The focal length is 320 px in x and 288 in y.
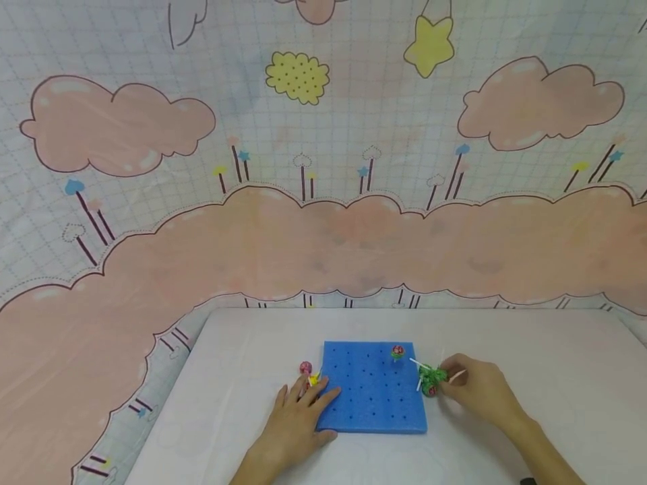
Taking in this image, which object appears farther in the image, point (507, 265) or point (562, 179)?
point (507, 265)

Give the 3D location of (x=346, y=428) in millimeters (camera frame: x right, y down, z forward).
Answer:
(40, 352, 552)

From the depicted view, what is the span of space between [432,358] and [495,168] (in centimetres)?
42.0

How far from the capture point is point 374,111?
18.92 inches

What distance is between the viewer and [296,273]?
748 millimetres

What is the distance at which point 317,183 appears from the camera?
57.6 cm

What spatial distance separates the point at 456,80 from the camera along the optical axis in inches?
18.00

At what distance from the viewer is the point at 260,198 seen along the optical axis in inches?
23.93

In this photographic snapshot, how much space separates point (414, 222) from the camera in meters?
0.631

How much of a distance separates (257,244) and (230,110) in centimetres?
29.7

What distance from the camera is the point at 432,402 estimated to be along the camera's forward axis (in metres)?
0.598

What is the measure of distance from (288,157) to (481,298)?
57.9cm

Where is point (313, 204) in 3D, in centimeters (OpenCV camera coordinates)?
(-1.8, -8.0, 61.0)

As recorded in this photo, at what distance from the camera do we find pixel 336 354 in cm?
68.8

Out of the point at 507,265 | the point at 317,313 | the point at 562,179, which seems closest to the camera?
the point at 562,179

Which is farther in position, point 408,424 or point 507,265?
point 507,265

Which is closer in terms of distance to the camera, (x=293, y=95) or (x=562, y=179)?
(x=293, y=95)

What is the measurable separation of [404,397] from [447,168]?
0.468m

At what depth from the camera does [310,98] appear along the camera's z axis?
479 mm

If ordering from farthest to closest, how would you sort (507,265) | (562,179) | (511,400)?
(507,265) > (562,179) > (511,400)

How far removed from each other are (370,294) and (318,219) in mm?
273

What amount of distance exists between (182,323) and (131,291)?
0.628 ft

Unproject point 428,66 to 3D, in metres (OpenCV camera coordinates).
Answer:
(0.146, -0.271, 0.445)
